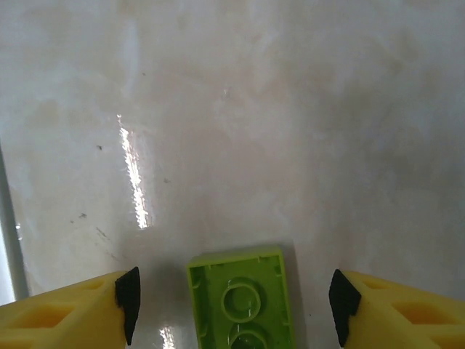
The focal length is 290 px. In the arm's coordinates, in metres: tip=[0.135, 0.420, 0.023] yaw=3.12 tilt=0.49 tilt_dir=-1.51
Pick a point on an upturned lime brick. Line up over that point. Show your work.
Upturned lime brick: pixel (241, 298)
Going straight down, the gripper lands at: (235, 275)
Offset right in the picture ≈ 0.001 m
Offset up in the picture ≈ -0.008 m
Picture right, in the arm's axes = (cos(yaw), sin(yaw)) = (cos(3.12), sin(3.12)) = (-1.000, 0.022)
Picture up, in the arm's axes = (-sin(yaw), cos(yaw)) = (-0.022, -1.000)
Move = offset right * picture right + offset up * picture up = 0.001 * (-1.000, 0.022) + (-0.008) * (-0.022, -1.000) = (-0.001, 0.008) m
Target = tip + move = (0.135, 0.420) + (-0.001, 0.008) = (0.134, 0.428) m
Distance to move = sqrt((-0.001)^2 + 0.008^2) = 0.008 m
Already lined up (within 0.02 m)? 0.008 < 0.02, so yes
